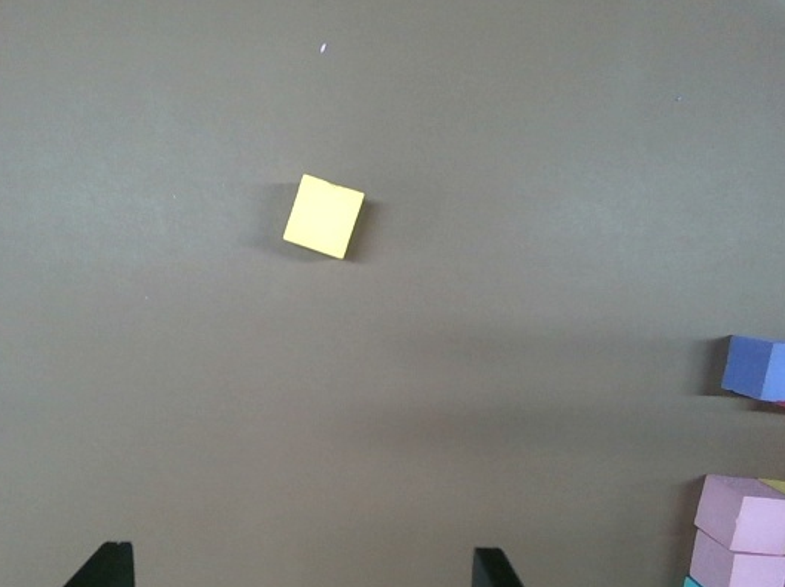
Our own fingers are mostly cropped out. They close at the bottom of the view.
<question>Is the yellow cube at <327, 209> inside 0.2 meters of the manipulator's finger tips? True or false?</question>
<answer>False</answer>
